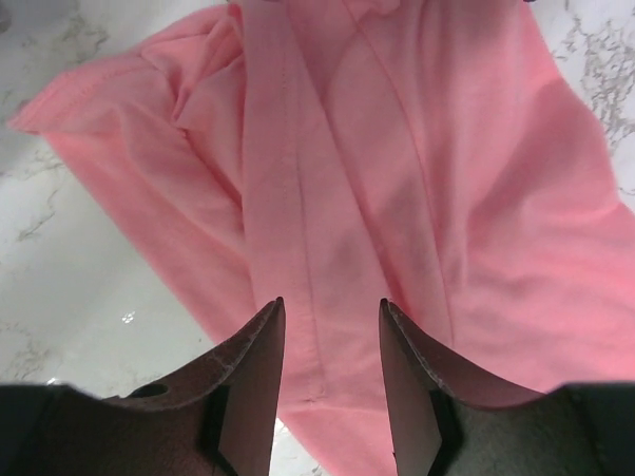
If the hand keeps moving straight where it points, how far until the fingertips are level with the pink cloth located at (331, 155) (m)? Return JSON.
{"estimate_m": 0.058}

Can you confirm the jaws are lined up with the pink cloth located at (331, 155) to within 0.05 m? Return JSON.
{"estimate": true}

